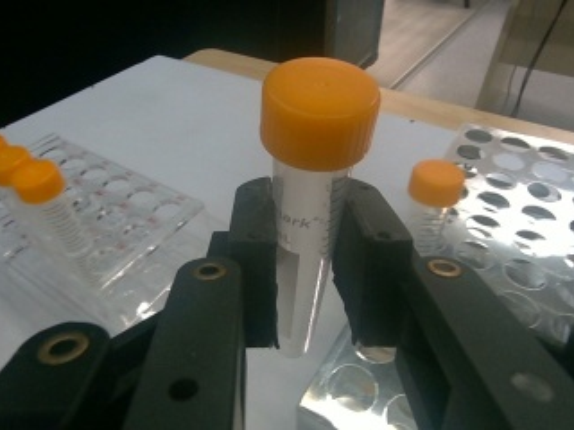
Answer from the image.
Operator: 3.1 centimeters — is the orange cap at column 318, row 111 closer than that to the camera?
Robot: No.
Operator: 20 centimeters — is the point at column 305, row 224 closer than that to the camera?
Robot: Yes.
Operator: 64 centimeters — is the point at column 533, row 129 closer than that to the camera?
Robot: Yes.
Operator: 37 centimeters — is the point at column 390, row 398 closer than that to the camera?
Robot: Yes.
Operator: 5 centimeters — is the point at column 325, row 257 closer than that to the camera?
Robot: No.
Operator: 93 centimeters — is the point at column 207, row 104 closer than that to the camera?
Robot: Yes.
